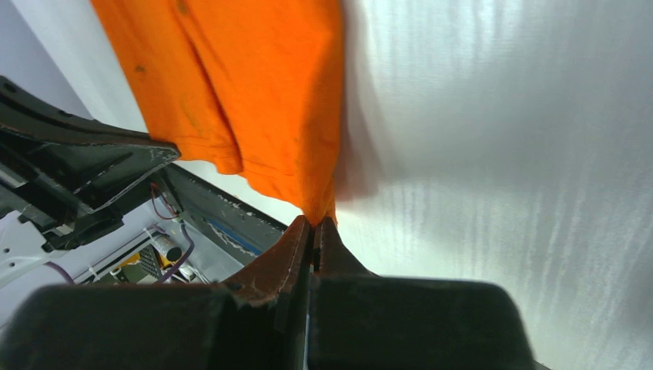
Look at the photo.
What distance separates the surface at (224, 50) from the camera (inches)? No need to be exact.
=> 6 in
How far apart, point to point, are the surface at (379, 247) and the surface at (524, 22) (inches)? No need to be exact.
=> 5 in
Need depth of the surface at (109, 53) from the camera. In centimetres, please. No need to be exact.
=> 31 cm
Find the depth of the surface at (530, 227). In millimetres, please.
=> 103 mm
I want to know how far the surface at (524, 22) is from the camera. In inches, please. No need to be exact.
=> 3 in
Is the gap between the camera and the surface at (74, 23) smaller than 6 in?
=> no
